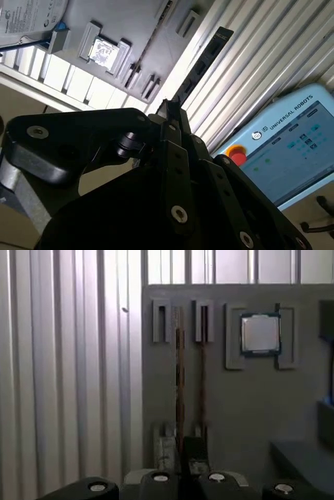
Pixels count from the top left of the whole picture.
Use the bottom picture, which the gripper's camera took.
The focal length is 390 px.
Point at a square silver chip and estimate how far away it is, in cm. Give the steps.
Location: (260, 333)
Edges: (260, 314), (260, 354)
Span in pixels = 354 − 314 = 40 px
Actual span ≈ 3.5 cm
Distance from the camera = focal length × actual span ÷ span in pixels = 390 × 3.5 ÷ 40 = 34.1 cm
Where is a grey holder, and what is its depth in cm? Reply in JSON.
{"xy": [263, 405], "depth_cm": 35.3}
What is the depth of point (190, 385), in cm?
35.0
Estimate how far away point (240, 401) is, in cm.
35.3
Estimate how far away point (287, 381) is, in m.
0.353
